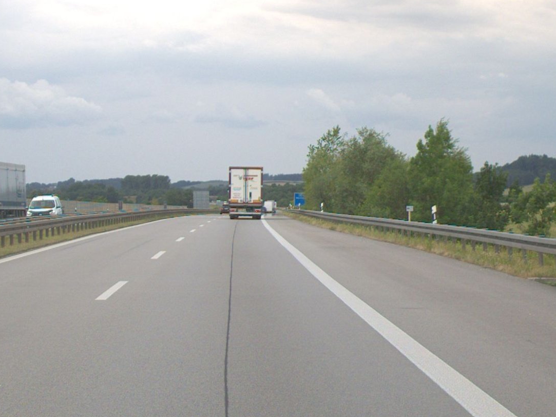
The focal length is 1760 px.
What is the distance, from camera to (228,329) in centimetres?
1957

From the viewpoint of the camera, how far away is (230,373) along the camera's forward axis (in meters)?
15.0

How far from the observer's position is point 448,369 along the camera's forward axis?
15.6m

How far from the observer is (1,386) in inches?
541

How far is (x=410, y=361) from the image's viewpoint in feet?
53.5

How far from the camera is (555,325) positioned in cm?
2112

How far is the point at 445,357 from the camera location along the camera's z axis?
55.2 feet
